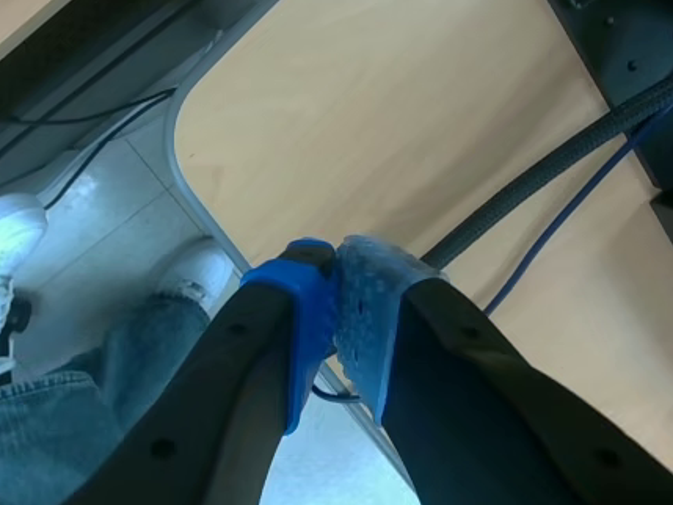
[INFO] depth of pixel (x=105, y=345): 88.7 centimetres
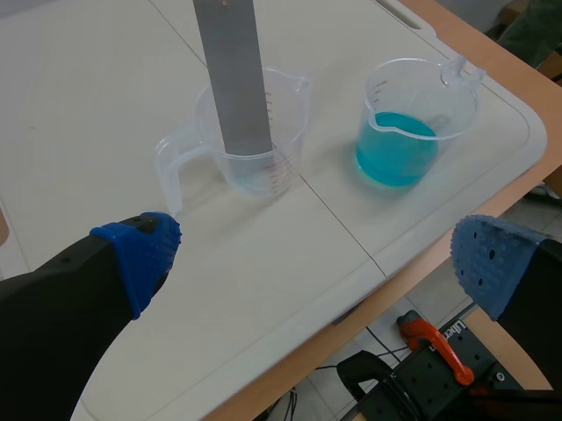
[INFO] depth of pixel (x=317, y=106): 38.8 centimetres
